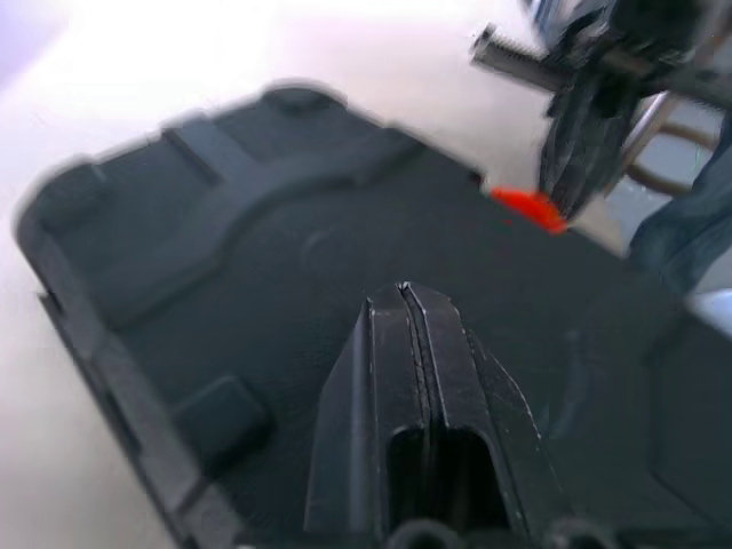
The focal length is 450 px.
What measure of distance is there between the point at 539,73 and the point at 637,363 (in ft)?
0.438

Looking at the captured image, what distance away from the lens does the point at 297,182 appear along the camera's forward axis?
0.145 m

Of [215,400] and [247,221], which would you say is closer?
[215,400]

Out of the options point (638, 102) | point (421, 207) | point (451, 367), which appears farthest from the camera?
point (638, 102)

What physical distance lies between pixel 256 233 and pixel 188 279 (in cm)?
2.3

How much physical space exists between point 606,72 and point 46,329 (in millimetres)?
217

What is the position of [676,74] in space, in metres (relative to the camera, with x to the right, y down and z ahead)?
(0.116, -0.075, 0.166)

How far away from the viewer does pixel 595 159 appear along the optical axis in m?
0.176

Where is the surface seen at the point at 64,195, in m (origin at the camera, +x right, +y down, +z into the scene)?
(-0.097, -0.027, 0.146)

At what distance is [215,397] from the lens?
9.8 cm

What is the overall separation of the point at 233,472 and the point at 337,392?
39mm

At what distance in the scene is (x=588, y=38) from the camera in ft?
0.549

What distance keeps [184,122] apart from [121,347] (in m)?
0.097

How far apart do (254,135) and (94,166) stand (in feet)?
0.183

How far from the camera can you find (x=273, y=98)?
18.4cm

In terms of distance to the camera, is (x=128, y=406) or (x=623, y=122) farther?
(x=623, y=122)

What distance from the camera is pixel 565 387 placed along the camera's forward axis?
0.104 metres

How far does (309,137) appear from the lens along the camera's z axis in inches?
6.47

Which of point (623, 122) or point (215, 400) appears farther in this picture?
point (623, 122)

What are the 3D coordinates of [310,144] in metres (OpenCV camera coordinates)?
(-0.019, -0.047, 0.161)

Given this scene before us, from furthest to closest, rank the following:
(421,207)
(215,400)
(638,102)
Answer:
(638,102) → (421,207) → (215,400)

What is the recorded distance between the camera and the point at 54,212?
0.463 ft

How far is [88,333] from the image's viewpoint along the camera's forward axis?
12.6cm
